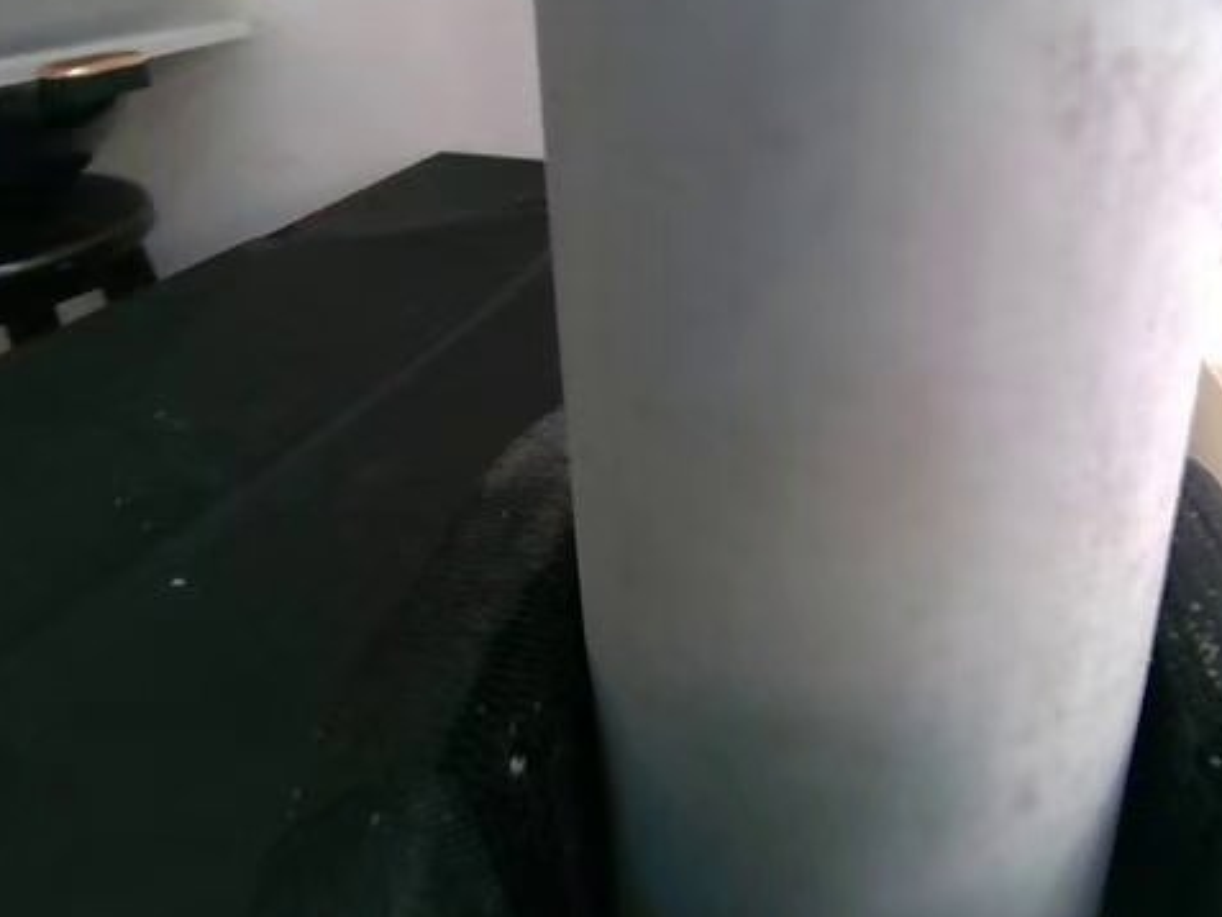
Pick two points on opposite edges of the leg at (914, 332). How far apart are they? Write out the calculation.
True span ≈ 3.5 cm
Edge pixels: (559, 332), (1200, 332)
Span in pixels = 1200 - 559 = 641 px
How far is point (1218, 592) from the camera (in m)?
0.064
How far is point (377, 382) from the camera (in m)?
0.502
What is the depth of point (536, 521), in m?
0.070
